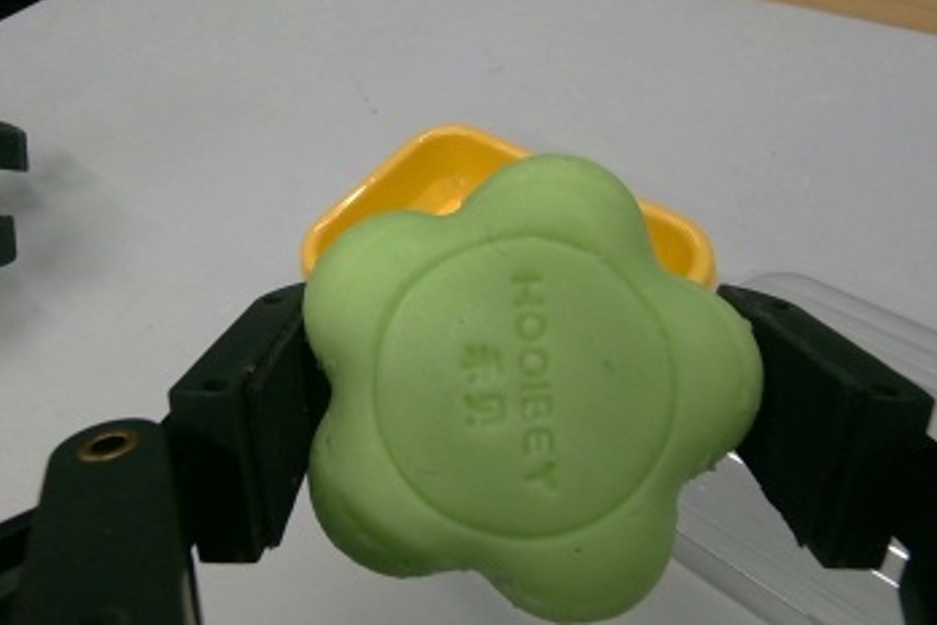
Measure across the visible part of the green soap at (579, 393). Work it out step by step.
Real size ≈ 5.9 cm
Opposite edges: (304, 316), (740, 438)
Apparent size = √((740 - 304)² + (438 - 316)²) = 453 px
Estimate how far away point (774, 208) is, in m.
0.243
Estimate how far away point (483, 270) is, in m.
0.069
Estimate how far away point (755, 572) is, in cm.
16.6
